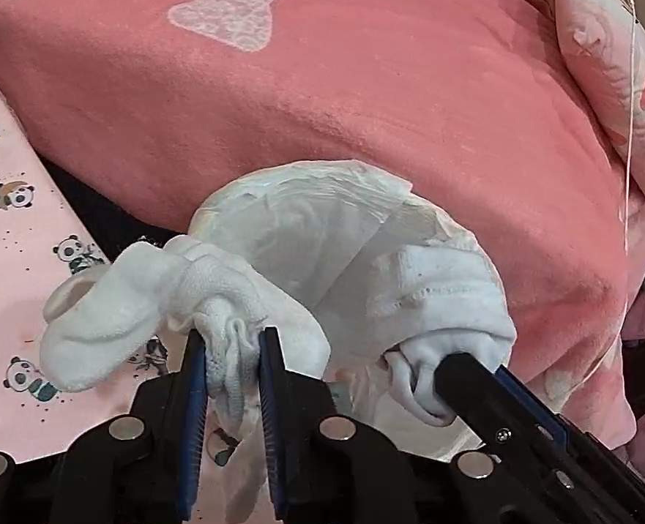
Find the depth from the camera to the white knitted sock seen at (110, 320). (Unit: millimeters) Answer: About 105mm from the camera.
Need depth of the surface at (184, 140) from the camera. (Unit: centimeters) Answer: Depth: 40.9cm.
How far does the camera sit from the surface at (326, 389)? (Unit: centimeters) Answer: I'd estimate 9.7cm.
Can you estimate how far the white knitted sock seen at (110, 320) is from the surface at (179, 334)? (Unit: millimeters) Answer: My estimate is 19mm.
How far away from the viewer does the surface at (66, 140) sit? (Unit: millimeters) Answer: Close to 456mm.
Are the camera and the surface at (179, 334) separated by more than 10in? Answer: no
